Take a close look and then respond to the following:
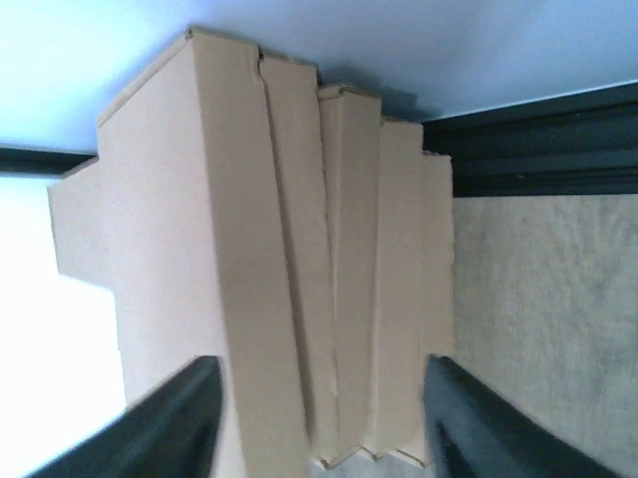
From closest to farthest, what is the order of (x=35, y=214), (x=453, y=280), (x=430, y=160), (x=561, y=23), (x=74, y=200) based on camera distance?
(x=561, y=23), (x=430, y=160), (x=453, y=280), (x=74, y=200), (x=35, y=214)

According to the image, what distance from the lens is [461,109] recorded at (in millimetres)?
265

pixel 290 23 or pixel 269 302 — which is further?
pixel 269 302

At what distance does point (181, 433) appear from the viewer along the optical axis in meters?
0.070

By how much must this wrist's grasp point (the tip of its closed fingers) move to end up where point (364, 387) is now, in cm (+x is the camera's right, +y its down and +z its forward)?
(2.5, 5.0, 12.3)

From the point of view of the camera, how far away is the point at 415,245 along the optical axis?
0.228 m

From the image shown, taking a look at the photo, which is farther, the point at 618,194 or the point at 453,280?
the point at 453,280

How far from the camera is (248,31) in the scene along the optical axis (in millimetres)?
157

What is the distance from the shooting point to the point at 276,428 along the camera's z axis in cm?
18.1

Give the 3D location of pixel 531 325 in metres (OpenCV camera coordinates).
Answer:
(0.125, 0.050, 0.224)

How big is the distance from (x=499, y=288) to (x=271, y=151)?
161 mm

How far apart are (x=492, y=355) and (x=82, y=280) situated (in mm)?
315

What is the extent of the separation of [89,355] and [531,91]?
54.9cm

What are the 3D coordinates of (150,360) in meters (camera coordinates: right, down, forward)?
(-0.095, 0.069, 0.220)

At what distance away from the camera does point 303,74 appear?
7.08 inches

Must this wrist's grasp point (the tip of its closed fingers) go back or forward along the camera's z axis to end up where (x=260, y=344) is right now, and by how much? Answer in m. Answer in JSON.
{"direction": "forward", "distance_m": 0.077}

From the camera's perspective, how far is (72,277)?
339 mm

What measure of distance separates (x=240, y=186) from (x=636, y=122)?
204mm

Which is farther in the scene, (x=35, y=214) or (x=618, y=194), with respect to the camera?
(x=35, y=214)

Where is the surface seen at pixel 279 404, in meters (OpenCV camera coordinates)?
(-0.017, 0.077, 0.180)

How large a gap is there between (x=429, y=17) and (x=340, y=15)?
3.3cm

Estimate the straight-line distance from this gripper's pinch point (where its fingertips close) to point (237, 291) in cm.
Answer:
7.9

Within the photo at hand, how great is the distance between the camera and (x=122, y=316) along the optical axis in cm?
24.7

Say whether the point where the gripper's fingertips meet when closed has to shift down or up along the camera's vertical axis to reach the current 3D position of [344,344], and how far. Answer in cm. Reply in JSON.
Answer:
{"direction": "down", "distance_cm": 2.0}

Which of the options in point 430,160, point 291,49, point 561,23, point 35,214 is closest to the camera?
point 561,23

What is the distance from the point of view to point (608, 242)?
196 millimetres

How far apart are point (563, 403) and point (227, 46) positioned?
0.822 feet
